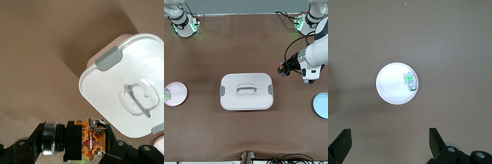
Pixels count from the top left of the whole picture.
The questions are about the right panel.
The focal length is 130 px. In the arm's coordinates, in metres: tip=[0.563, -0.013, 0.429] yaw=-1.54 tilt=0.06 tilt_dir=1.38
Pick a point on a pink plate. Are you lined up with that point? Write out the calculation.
Pink plate: pixel (391, 90)
Where the gripper would land: (401, 86)
Error right in the image ≈ -0.045 m
Error up in the image ≈ -0.021 m
Image right, in the arm's axes = (cos(yaw), sin(yaw)) = (cos(-1.54), sin(-1.54)) = (0.031, -1.000)
Image up, in the arm's axes = (-sin(yaw), cos(yaw)) = (1.000, 0.031)
Move = error right * image right + error up * image up = -0.045 * (0.031, -1.000) + (-0.021) * (1.000, 0.031) = (-0.022, 0.044) m
Goal = tip + move = (0.563, -0.013) + (-0.022, 0.044) = (0.541, 0.031) m
Distance to move = sqrt((-0.022)^2 + 0.044^2) = 0.049 m
Lined up (within 0.02 m)? 0.049 >= 0.02, so no
